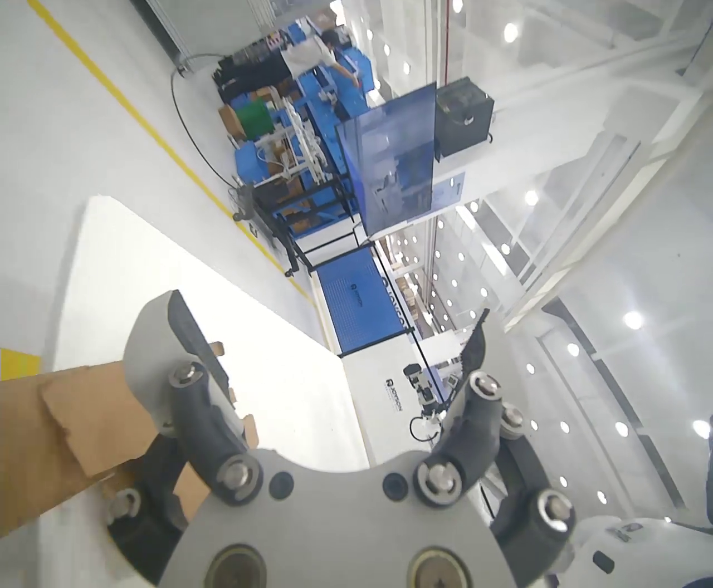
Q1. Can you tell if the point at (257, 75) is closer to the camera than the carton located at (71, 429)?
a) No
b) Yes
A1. a) No

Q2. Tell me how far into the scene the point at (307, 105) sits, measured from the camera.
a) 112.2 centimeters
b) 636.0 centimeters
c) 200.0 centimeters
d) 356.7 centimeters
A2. d) 356.7 centimeters

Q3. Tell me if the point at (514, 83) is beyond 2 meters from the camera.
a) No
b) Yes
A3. b) Yes

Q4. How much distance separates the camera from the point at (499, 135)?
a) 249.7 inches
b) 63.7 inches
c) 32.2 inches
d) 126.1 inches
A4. d) 126.1 inches

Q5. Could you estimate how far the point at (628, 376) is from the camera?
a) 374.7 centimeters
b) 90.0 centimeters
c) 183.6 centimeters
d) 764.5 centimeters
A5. a) 374.7 centimeters

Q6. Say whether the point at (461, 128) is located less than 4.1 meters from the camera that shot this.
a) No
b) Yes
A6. b) Yes

